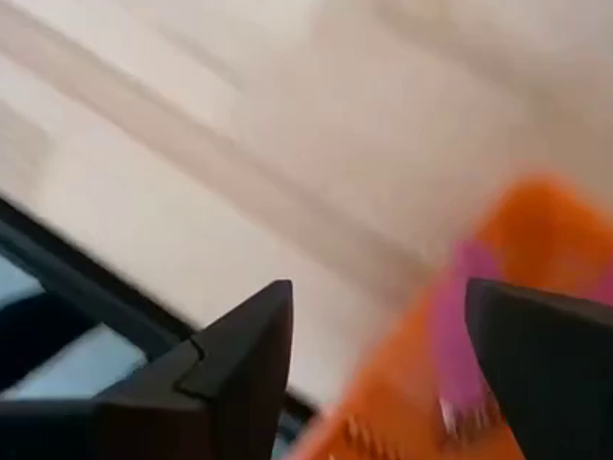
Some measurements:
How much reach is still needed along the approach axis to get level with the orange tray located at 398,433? In the gripper's forward direction, the gap from the tips to the orange tray located at 398,433 measures 74 millimeters.
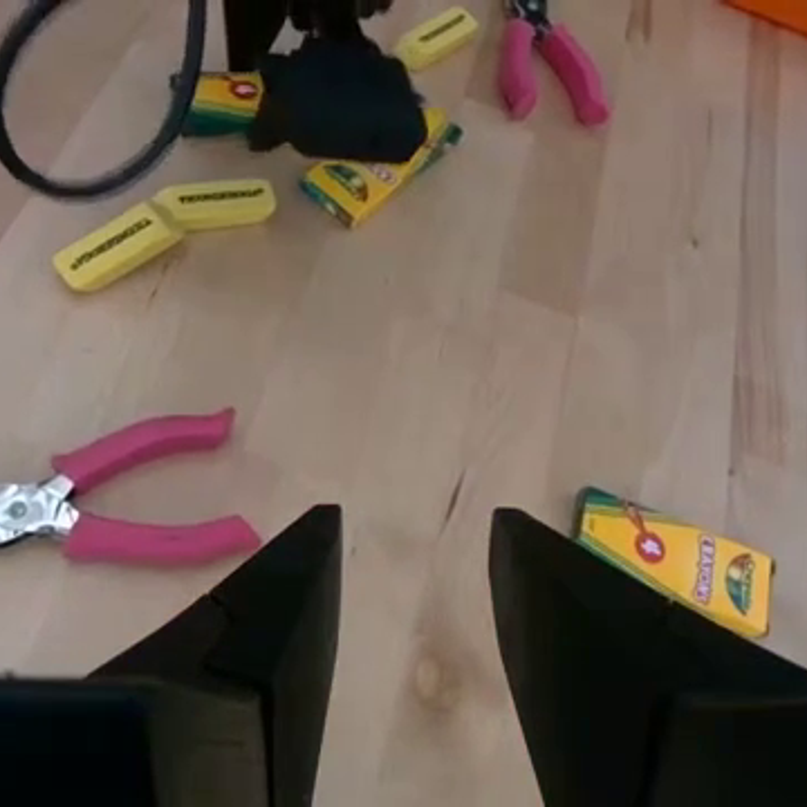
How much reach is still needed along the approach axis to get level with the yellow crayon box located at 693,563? In the gripper's forward direction, the gap from the tips to the yellow crayon box located at 693,563 measures 199 millimeters.
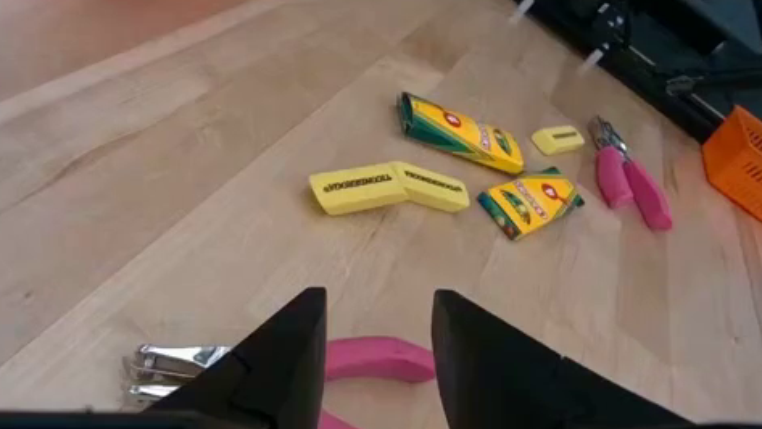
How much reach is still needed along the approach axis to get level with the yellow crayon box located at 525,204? In the gripper's forward direction, the gap from the tips to the yellow crayon box located at 525,204 measures 244 millimeters.
